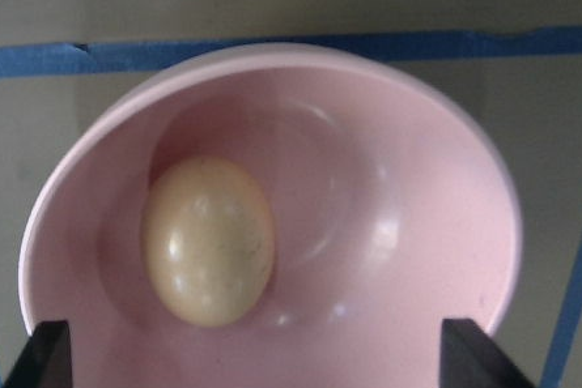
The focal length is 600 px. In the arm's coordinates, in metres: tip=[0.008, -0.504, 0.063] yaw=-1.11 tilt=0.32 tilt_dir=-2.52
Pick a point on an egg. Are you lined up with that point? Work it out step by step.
Egg: pixel (208, 222)
Going straight down, the gripper lands at: (241, 276)
Offset right in the picture ~ -0.009 m
Offset up in the picture ~ 0.017 m
Picture right, in the arm's axes = (cos(yaw), sin(yaw)) = (cos(-1.11), sin(-1.11)) = (0.445, -0.896)
Picture up, in the arm's axes = (-sin(yaw), cos(yaw)) = (0.896, 0.445)
Move = offset right * picture right + offset up * picture up = -0.009 * (0.445, -0.896) + 0.017 * (0.896, 0.445) = (0.011, 0.016) m
New position = tip + move = (0.008, -0.504) + (0.011, 0.016) = (0.019, -0.488) m
Length of the move = sqrt(0.011**2 + 0.016**2) = 0.019 m
Lined up (within 0.02 m)? 0.019 < 0.02, so yes
